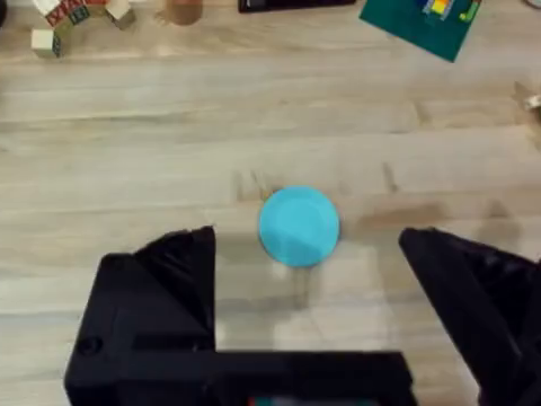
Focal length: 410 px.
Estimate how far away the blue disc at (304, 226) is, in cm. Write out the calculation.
True size ≈ 11.5 cm
Edge pixels: (259, 226), (339, 226)
Size in pixels = 339 − 259 = 80 px
Distance = focal length × true size ÷ size in pixels = 410 × 11.5 ÷ 80 = 58.9 cm
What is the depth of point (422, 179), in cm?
60.8
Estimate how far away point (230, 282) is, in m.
0.585
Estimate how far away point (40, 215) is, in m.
0.593
